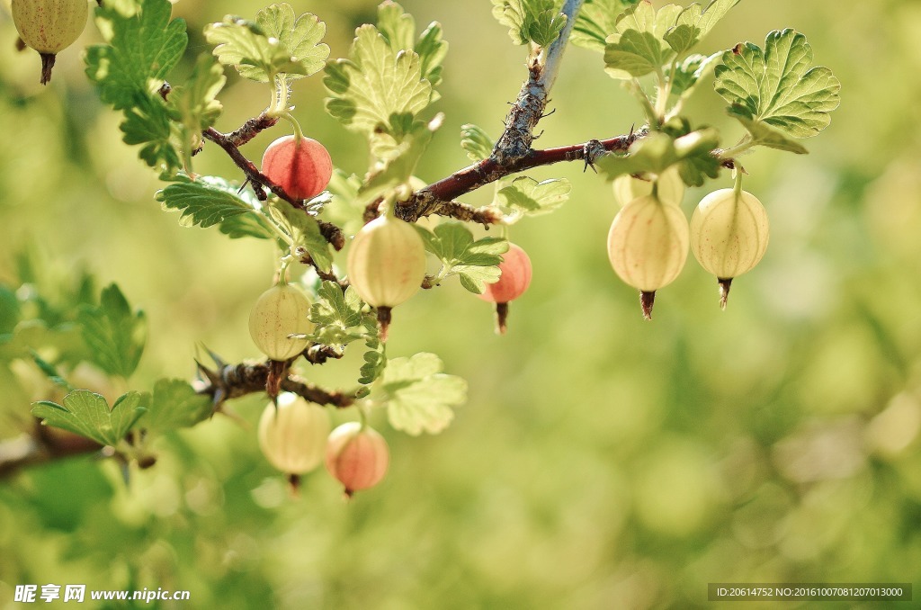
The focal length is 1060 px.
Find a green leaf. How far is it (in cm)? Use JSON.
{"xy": [778, 85], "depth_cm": 21.2}
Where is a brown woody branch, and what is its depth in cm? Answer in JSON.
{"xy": [493, 174], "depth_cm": 21.6}
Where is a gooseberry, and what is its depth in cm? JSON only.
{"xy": [386, 264], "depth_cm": 19.8}
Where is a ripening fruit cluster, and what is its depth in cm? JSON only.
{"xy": [673, 236], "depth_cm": 21.0}
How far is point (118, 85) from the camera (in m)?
0.211
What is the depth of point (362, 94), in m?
0.204
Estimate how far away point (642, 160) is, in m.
0.184
